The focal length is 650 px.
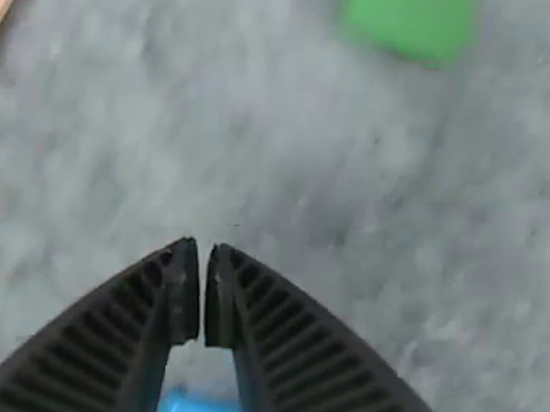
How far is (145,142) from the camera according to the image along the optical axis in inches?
6.55

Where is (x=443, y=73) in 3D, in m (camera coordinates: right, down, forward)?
(0.049, -0.039, 0.190)

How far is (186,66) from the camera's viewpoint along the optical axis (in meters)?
0.167

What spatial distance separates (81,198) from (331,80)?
0.074 m

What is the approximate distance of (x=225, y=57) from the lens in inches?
6.67

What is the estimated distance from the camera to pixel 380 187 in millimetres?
188

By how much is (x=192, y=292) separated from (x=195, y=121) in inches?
2.43

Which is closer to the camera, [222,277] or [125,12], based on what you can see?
[222,277]

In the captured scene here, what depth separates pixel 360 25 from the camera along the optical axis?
0.559 feet

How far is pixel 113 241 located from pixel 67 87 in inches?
1.60

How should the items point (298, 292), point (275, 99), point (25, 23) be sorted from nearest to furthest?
point (298, 292) → point (25, 23) → point (275, 99)

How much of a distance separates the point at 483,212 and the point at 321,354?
0.114 m

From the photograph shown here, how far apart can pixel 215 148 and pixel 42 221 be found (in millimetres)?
47

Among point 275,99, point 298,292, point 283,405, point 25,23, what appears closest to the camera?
point 283,405

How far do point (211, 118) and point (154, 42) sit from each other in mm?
24

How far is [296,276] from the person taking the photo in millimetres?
184

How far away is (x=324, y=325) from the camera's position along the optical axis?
106 millimetres

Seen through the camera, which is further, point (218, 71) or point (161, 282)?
point (218, 71)

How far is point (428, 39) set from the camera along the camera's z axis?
0.176 meters

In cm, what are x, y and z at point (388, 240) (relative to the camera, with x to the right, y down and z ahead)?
(3.2, 1.0, 19.0)

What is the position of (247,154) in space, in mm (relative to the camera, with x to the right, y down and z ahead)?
(-7, -14, 175)

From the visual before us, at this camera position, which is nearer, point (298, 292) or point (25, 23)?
point (298, 292)

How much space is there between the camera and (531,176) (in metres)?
0.202
